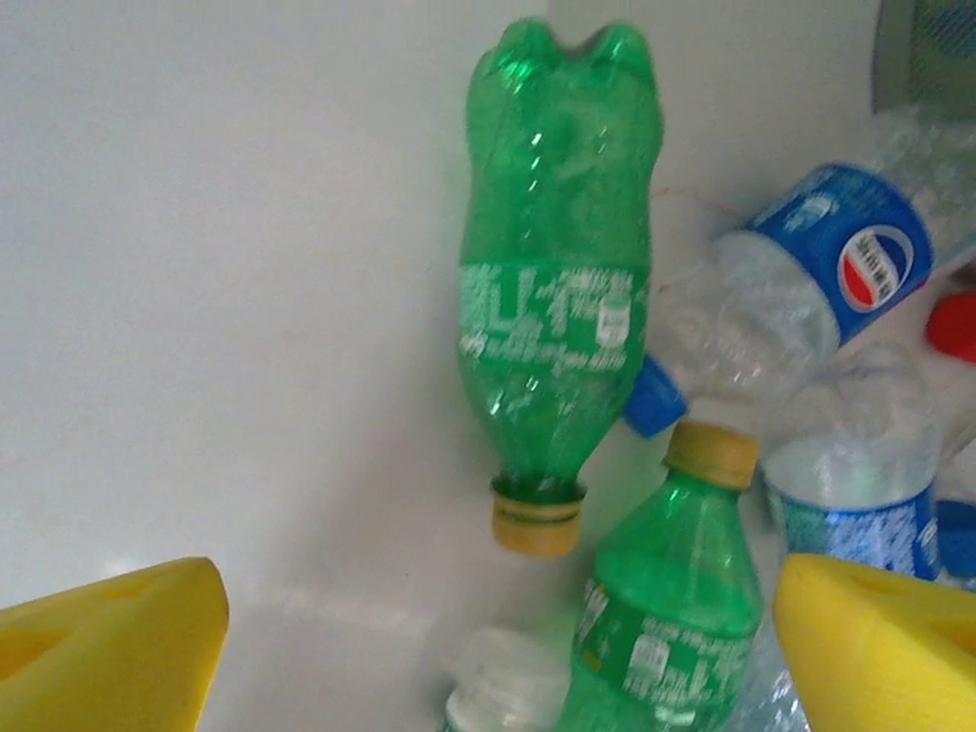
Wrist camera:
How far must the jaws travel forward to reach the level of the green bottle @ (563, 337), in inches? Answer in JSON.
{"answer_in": 3.4}
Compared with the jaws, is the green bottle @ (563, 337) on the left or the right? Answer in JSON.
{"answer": "right"}
